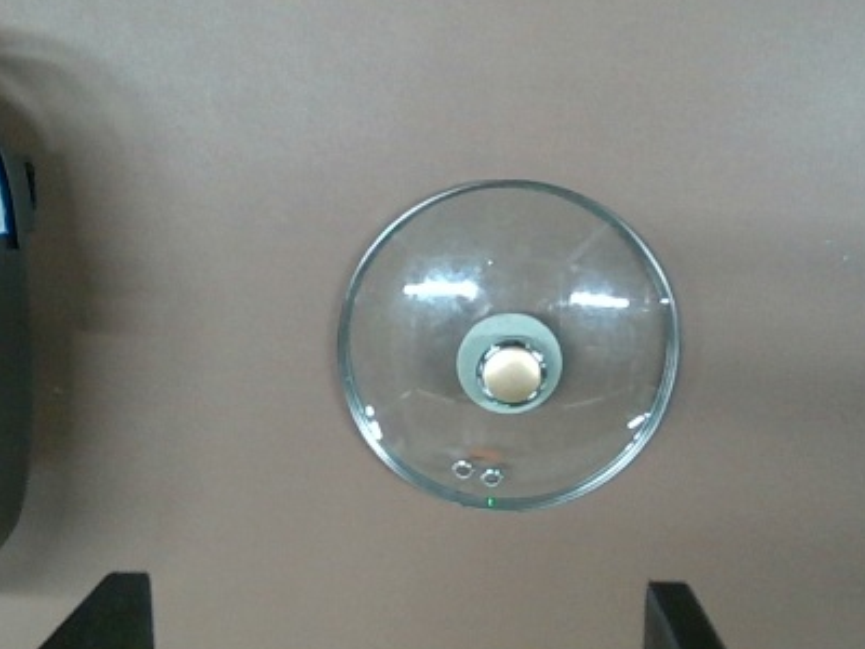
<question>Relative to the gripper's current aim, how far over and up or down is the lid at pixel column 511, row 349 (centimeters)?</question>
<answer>4.8 centimetres right, 0.4 centimetres up</answer>
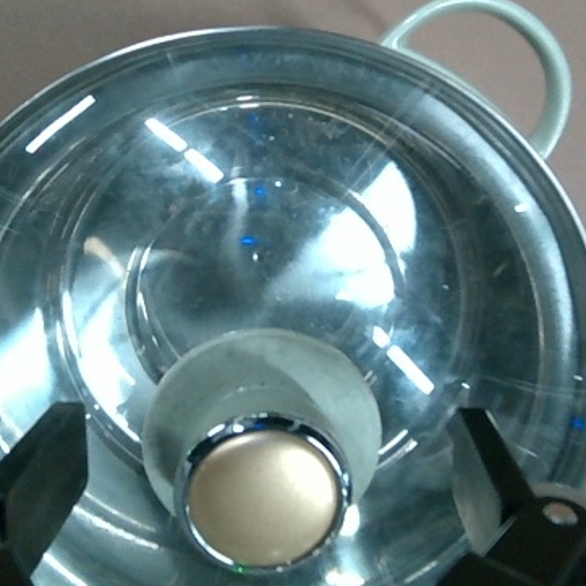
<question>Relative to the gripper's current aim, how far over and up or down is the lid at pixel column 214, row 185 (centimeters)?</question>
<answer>3.6 centimetres left, 5.9 centimetres up</answer>
